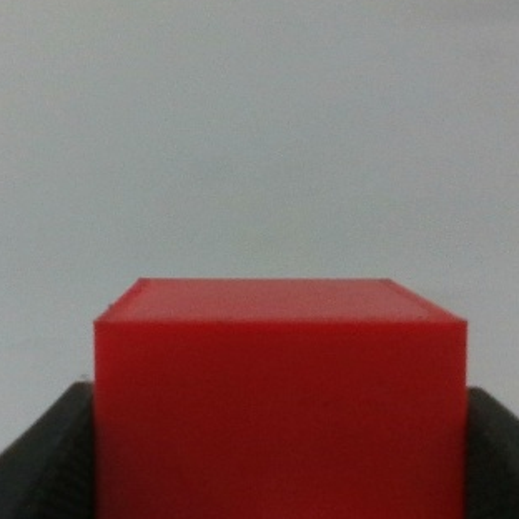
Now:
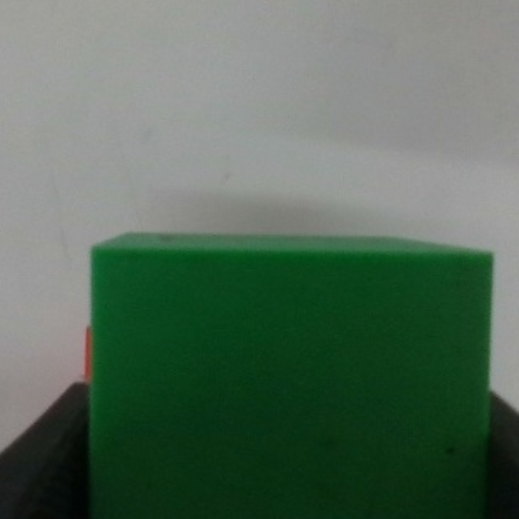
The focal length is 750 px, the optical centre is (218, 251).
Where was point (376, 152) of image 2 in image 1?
hidden
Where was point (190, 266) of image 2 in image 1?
moved
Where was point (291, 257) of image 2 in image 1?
moved
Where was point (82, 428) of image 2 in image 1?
on the gripper
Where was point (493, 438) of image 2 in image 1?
on the gripper
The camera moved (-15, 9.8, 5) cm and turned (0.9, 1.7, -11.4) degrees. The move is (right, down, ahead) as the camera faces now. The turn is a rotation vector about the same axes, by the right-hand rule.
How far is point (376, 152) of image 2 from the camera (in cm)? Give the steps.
In image 1: hidden, so can't triangulate
Depth ~ 25.2 cm
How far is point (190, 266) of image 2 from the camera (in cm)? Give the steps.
In image 1: it moved, so can't triangulate
Depth ~ 9.8 cm
